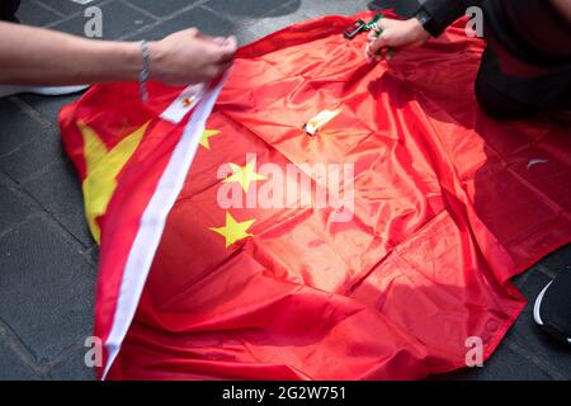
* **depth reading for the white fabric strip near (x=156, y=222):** 141 centimetres.
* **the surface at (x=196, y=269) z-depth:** 163 centimetres.
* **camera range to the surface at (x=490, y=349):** 158 centimetres.
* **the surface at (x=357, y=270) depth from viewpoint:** 166 centimetres.
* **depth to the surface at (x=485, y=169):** 186 centimetres.
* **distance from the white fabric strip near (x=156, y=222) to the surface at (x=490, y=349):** 68 centimetres.
